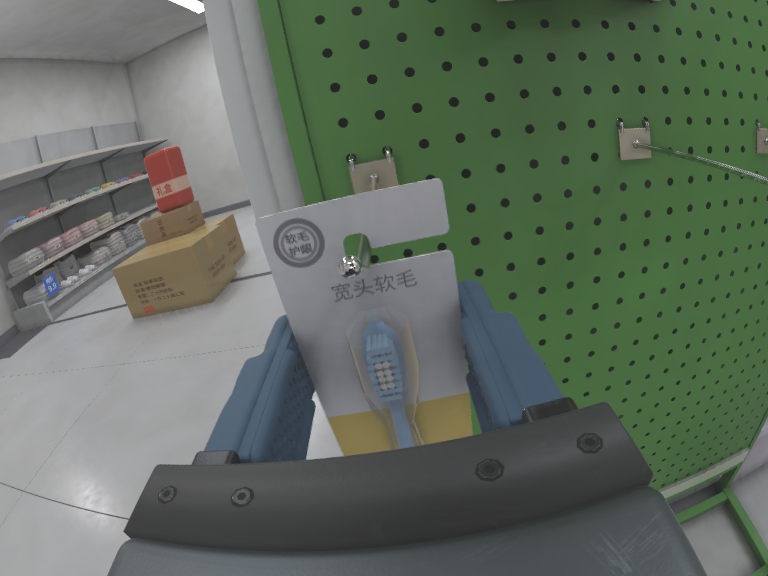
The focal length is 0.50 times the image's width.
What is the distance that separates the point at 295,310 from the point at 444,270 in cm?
5.3

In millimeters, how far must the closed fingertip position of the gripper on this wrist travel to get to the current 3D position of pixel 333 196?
137

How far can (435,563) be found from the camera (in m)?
0.04

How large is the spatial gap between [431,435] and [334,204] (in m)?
0.11

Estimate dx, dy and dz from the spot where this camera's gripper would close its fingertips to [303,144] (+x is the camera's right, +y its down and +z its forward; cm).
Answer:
(-5.4, -11.3, 8.9)

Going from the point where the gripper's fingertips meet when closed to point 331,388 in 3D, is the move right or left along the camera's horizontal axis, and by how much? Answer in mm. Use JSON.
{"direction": "left", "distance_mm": 20}

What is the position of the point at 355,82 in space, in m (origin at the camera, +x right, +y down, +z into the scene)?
(-0.019, -0.135, 0.226)

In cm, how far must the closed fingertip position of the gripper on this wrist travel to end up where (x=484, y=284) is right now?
15.4

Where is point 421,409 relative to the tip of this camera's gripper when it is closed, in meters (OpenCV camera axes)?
(0.016, 0.035, 0.001)

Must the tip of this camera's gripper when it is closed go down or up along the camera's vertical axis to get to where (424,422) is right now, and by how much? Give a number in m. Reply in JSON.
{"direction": "down", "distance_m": 0.042}

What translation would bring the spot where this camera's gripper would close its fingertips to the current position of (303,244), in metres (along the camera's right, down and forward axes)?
(-0.025, -0.030, -0.033)

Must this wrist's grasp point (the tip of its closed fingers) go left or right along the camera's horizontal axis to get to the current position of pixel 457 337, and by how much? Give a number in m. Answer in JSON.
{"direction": "right", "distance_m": 0.028}

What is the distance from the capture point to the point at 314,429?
936mm

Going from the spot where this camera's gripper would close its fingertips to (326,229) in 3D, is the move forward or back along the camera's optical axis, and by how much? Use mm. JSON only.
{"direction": "back", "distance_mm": 35}

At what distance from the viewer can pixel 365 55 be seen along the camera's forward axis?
0.22 m

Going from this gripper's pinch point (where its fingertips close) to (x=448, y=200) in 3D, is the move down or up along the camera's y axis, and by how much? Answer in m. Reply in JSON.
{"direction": "up", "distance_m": 0.077}

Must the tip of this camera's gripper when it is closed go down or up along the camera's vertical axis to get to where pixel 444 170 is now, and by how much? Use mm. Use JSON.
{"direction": "up", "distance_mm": 96}

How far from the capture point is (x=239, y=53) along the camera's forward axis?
9.46 inches

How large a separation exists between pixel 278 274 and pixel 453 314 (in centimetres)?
6.2

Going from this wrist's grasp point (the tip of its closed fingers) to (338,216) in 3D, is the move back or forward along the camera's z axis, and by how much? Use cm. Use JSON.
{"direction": "back", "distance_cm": 3.6}
